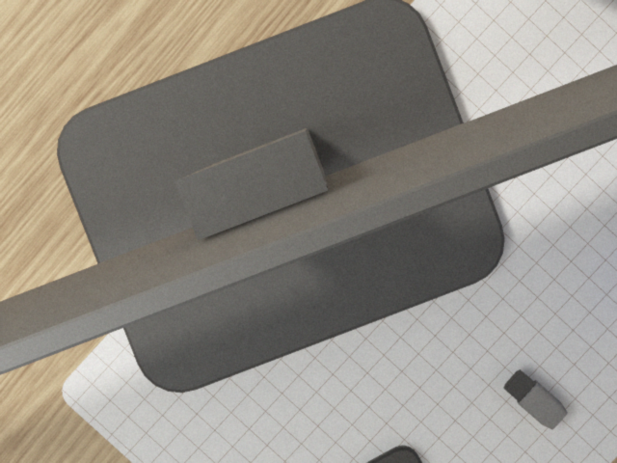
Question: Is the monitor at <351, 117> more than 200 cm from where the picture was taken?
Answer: No

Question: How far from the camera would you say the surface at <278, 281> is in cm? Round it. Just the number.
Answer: 91

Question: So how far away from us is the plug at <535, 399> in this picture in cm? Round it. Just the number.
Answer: 91

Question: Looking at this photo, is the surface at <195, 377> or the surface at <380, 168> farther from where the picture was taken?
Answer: surface at <195, 377>

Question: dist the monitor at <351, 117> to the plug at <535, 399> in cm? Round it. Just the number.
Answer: 19

